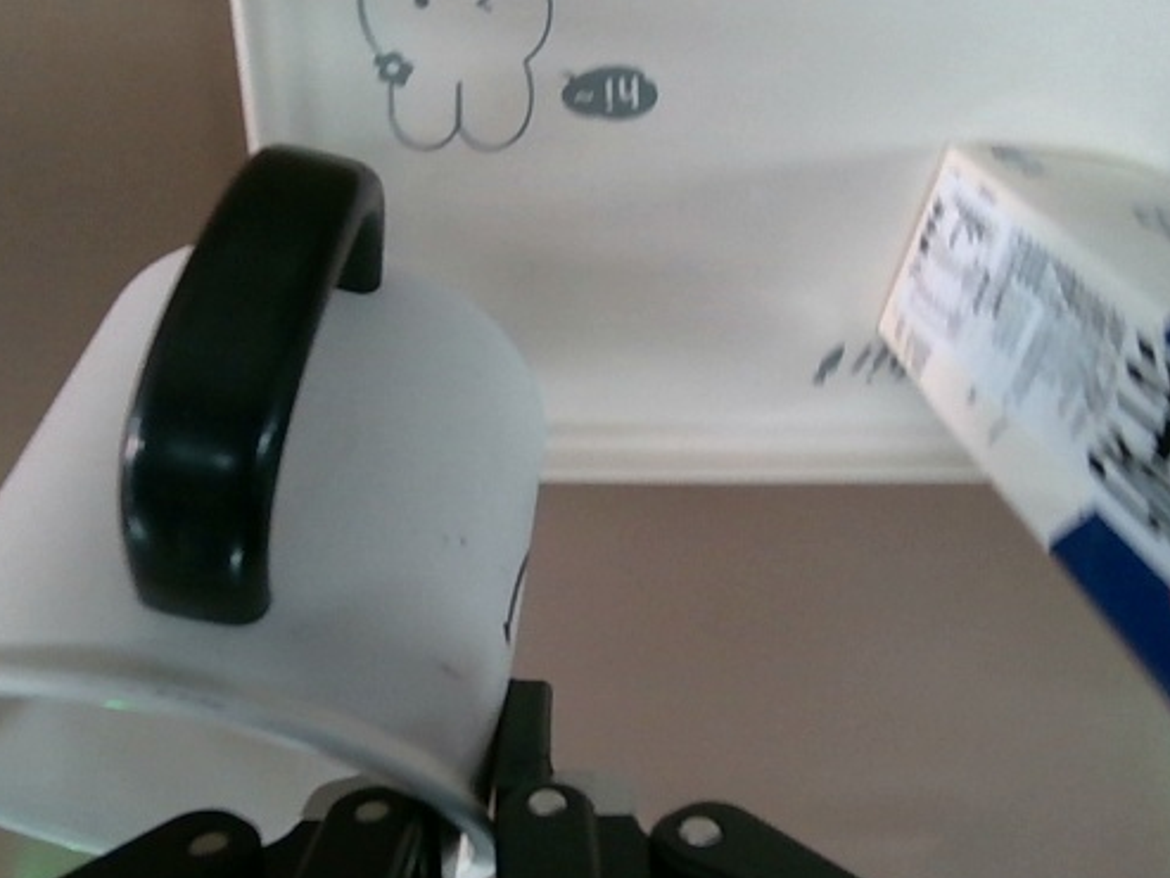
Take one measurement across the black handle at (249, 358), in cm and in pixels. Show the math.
True size ≈ 6.2 cm
Opposite edges: (162, 611), (320, 156)
Apparent size = sqrt((320 - 162)^2 + (611 - 156)^2) = 482 px
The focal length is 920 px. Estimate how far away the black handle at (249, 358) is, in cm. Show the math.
Depth = focal length * true size / apparent size = 920 * 6.2 / 482 = 11.8 cm
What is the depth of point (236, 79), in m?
0.260
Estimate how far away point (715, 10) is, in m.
0.256
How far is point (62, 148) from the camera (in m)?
0.267
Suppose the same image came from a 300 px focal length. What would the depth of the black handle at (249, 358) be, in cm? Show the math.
Depth = focal length * true size / apparent size = 300 * 6.2 / 482 = 3.9 cm
